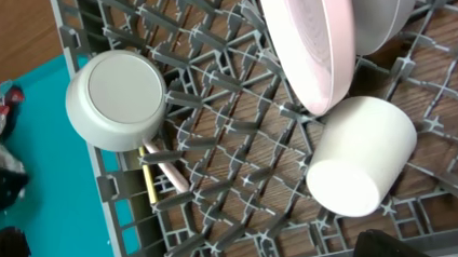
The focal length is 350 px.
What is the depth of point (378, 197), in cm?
25.7
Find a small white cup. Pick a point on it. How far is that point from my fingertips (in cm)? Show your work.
Where the fingertips would meet: at (189, 246), depth ≈ 9.5 cm
Small white cup: at (367, 143), depth ≈ 27.1 cm
Forward = object depth - fingertip depth = 27.1 - 9.5 = 17.6 cm
Right of the fingertips ≈ 13.8 cm
Down from the fingertips ≈ -1.5 cm
Straight-line distance = √(forward² + right² + down²) = √(17.6² + 13.8² + (-1.5)²) = 22.4 cm
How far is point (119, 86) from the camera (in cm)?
37.9
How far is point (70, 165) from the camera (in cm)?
54.0
